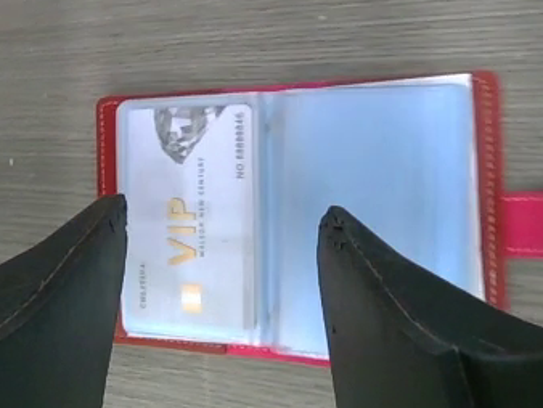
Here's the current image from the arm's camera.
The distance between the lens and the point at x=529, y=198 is 21 centimetres.
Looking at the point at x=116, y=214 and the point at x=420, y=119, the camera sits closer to the point at x=116, y=214.
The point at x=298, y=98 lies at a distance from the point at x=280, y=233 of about 5 centimetres.
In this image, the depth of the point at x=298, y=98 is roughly 23 centimetres.
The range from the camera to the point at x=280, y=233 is 23 centimetres.
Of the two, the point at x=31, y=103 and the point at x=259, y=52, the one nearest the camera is the point at x=259, y=52.
